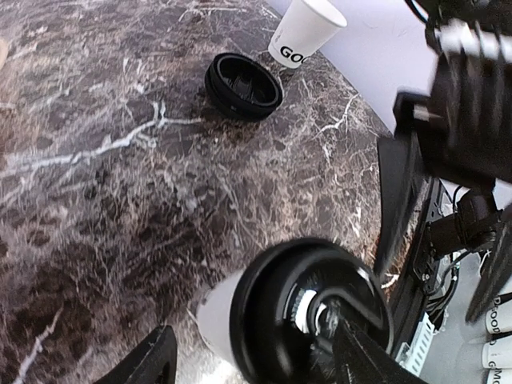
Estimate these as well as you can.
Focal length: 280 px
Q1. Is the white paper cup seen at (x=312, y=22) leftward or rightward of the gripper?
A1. right

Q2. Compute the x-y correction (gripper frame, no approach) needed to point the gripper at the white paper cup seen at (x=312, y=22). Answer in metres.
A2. right: 0.081 m; up: 0.171 m

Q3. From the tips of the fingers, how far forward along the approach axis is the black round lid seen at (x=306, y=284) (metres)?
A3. approx. 0.026 m

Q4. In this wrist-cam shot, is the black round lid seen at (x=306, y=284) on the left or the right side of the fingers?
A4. right

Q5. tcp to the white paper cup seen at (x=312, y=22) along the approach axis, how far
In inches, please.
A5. approx. 12.6 in

